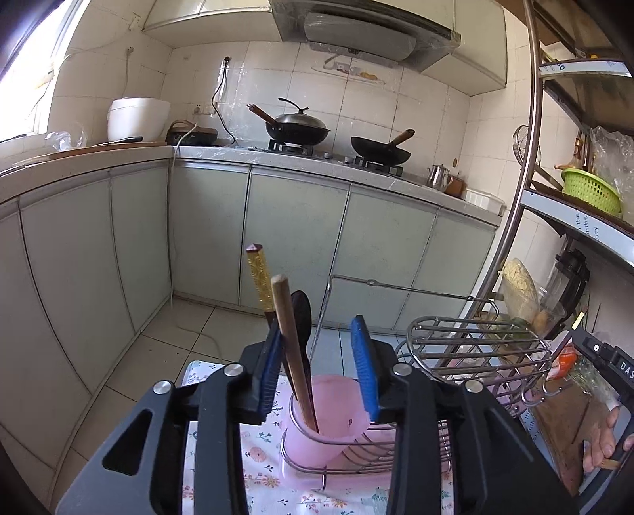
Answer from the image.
does pixel x=132, y=176 sit further than 20cm away from the lens
Options: No | Yes
-> Yes
Let me know the depth of pixel x=400, y=316.
Options: 62.4cm | 116.5cm | 217.3cm
-> 116.5cm
Say which is nearer to the lens: pixel x=354, y=80 or pixel x=176, y=238.
Options: pixel x=176, y=238 | pixel x=354, y=80
-> pixel x=176, y=238
If you measured straight from pixel x=174, y=290 to pixel x=400, y=316 with a ruler, what would you get?
Options: 116.0cm | 196.1cm
-> 116.0cm
How far away does pixel x=170, y=204 sit from the point where this was shot?
Options: 90.6cm | 316.8cm | 169.4cm | 592.4cm
-> 90.6cm
how far away is pixel x=174, y=290 from the camera in this shot
Options: 52.0cm | 110.0cm
-> 110.0cm
How far into the scene is pixel x=369, y=249, counting from the camera?
Options: 216.7cm | 100.6cm
-> 100.6cm
Work out how far pixel x=132, y=176 is from pixel x=170, y=204.
Options: 29.5cm | 47.4cm | 18.3cm
-> 29.5cm
